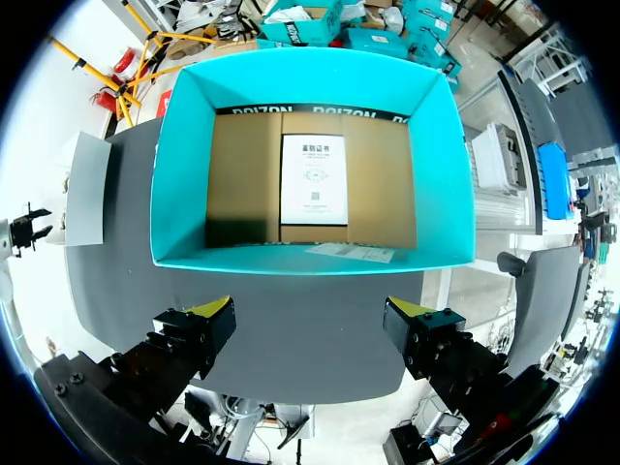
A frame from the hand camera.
1. distance from camera to the spot at pixel (319, 128) (centimetres)? Round it. Don't use digits.
Thirty-four centimetres.
2. What's the camera depth reading for the white card near (313, 179) (centimetres)? Round it. Don't use digits.
Thirty-five centimetres.
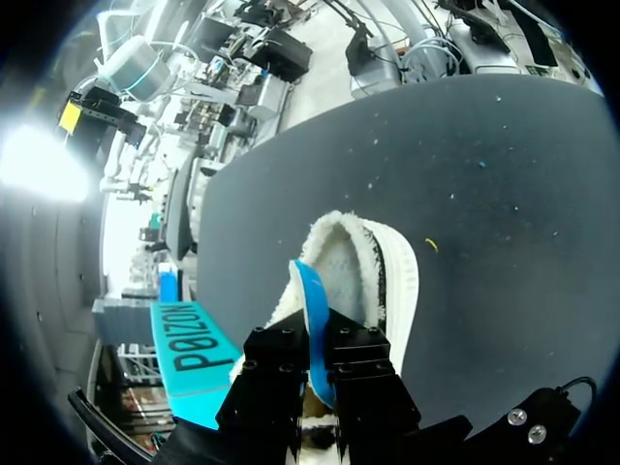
3. distance from camera to the thin blue insole near (308, 295) (centimetres)? Round it. Don't use digits.
Ten centimetres.
4. What's the camera depth reading for the spot at pixel (266, 118) (centimetres)? Round it. Don't use digits.
One hundred sixty-seven centimetres.
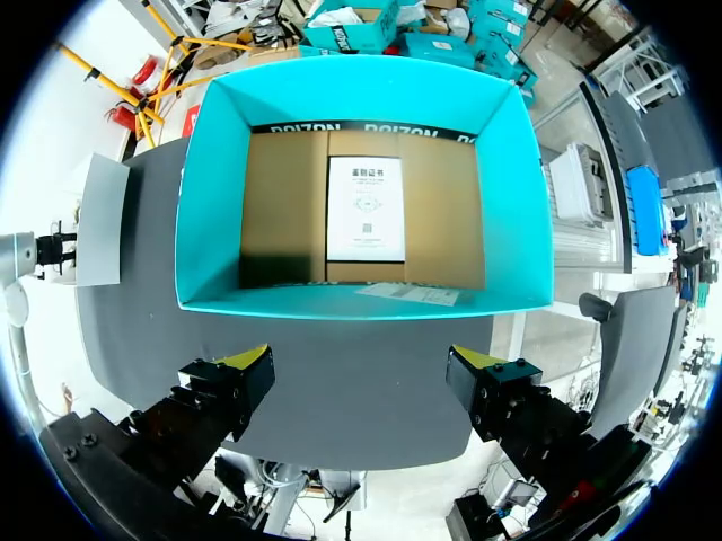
5. distance from camera to the teal shoebox near (216, 203) (centimetres)? Round it. Don't use digits.
Twenty-six centimetres.
6. What's the camera depth reading for the spot at pixel (455, 207) (centimetres)? Round it. Don't use digits.
Thirty-five centimetres.
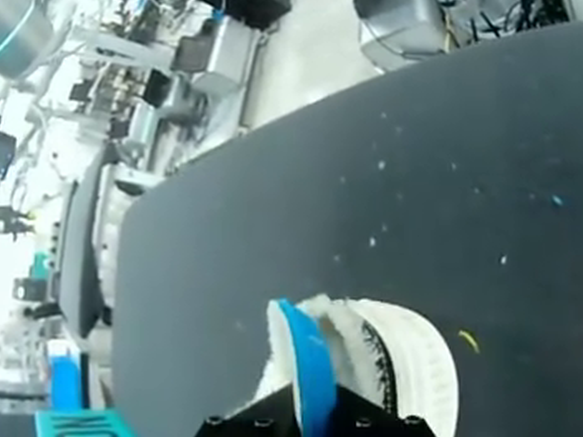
7. distance from camera to the thin blue strip near (298, 351) (centimetres)? Round it. Don't use digits.
Ten centimetres.
8. What's the camera depth reading for the spot at pixel (111, 91) (centimetres)? Round it. Don't use digits.
Three hundred thirty-six centimetres.
